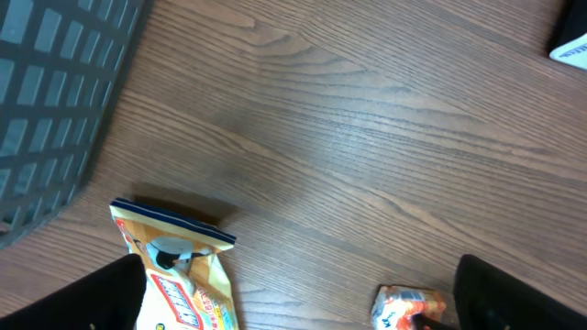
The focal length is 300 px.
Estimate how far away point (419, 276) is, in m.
0.363
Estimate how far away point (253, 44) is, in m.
0.324
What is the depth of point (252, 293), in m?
0.363
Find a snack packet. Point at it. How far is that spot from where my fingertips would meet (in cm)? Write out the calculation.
Where the fingertips would meet: at (291, 271), depth ≈ 9.5 cm
Snack packet: at (402, 302), depth ≈ 34.0 cm
Ahead = object depth - fingertip depth = 34.0 - 9.5 = 24.5 cm
Right of the fingertips ≈ 12.5 cm
Down from the fingertips ≈ 12.3 cm
Total distance = √(ahead² + right² + down²) = √(24.5² + 12.5² + 12.3²) = 30.1 cm
